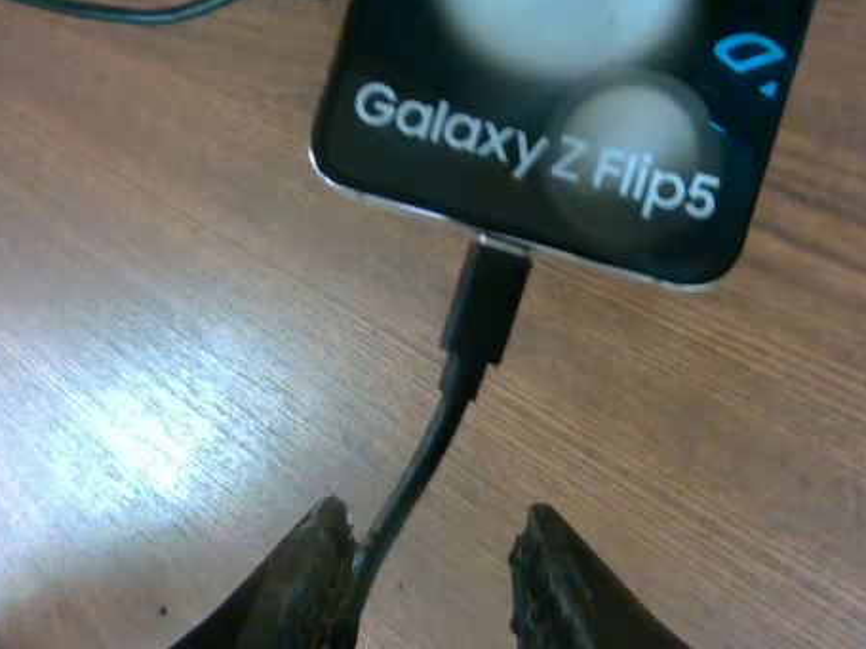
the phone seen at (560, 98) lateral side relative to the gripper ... Right
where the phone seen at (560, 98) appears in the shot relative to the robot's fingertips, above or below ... Above
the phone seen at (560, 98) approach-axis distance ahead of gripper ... 31 millimetres
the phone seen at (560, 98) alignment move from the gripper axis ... Right: 19 millimetres, then up: 60 millimetres
